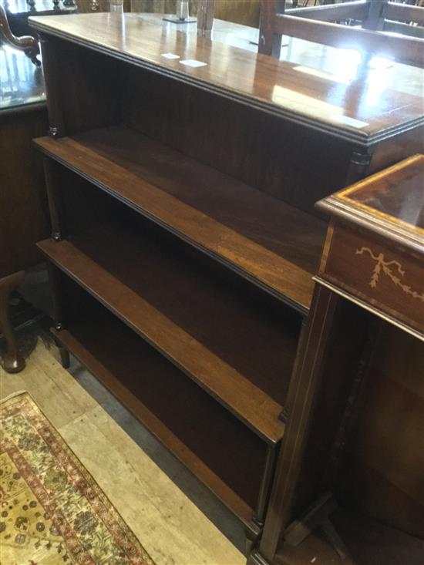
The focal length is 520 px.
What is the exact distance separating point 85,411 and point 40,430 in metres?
0.14

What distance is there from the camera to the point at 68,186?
1.40 meters

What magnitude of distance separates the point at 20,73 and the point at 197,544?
146 centimetres

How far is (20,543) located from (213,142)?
3.45 feet

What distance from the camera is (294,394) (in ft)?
3.00

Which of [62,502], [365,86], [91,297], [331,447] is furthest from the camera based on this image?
[91,297]

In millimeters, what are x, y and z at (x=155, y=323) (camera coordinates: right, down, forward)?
(-134, 97, 1232)

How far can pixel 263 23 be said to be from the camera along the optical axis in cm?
115

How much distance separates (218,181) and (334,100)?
434 mm

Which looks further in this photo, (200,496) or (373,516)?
(200,496)

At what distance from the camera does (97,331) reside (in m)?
1.60

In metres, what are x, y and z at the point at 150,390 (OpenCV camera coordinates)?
(-0.17, 0.29, 1.42)

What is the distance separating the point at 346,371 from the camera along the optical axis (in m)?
0.93

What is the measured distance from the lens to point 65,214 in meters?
1.45

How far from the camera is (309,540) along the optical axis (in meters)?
1.13

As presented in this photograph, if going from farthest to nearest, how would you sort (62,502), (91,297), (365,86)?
1. (91,297)
2. (62,502)
3. (365,86)

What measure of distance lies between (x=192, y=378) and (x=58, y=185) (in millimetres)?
641

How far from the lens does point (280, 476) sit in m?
1.01

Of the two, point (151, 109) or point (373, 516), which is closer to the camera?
point (373, 516)

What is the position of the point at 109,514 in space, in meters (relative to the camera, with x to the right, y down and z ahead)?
(-0.26, 0.58, 1.30)

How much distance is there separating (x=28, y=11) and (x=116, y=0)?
2.65 ft

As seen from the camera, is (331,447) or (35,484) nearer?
(331,447)

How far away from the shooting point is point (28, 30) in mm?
2016
